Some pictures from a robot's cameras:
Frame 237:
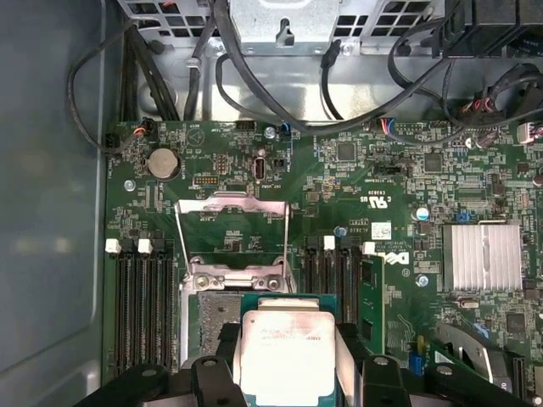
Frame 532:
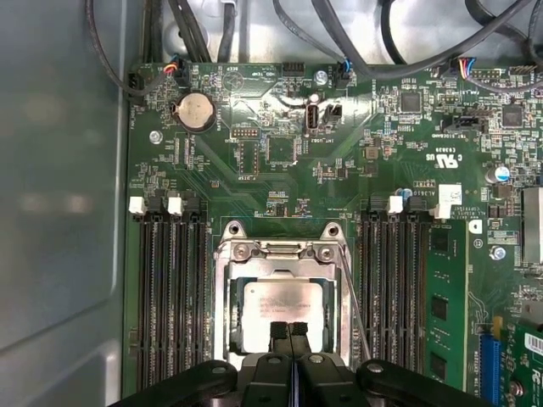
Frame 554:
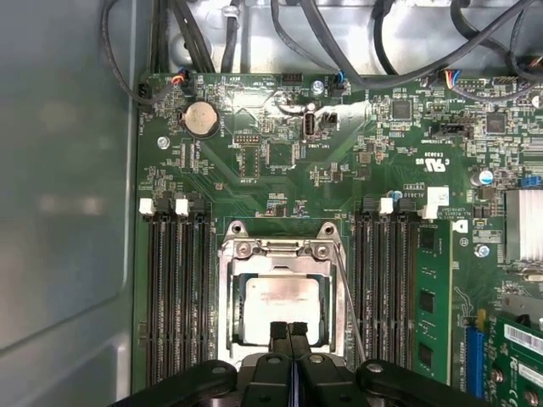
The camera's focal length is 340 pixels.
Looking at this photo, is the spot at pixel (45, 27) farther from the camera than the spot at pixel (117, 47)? No.
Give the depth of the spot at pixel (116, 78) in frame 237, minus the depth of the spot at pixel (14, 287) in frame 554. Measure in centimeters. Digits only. 12.5
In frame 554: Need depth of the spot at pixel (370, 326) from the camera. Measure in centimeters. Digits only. 20.0
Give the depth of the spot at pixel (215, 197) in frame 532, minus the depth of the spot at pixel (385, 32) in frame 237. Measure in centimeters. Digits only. -4.0
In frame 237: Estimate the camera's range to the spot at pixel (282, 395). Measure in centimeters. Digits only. 15.3
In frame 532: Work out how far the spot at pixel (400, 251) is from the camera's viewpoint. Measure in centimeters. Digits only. 18.6
